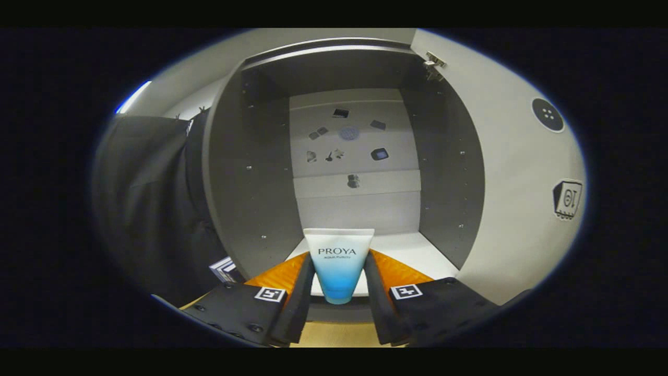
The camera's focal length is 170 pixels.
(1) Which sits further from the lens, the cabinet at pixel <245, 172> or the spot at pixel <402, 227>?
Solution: The spot at pixel <402, 227>
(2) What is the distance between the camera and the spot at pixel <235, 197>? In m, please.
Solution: 0.240 m
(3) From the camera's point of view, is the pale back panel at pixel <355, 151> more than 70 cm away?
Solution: No
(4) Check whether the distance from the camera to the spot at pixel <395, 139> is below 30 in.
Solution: Yes
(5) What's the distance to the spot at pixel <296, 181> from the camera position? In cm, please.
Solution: 53.0 cm
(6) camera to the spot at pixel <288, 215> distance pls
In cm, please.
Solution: 45.7 cm
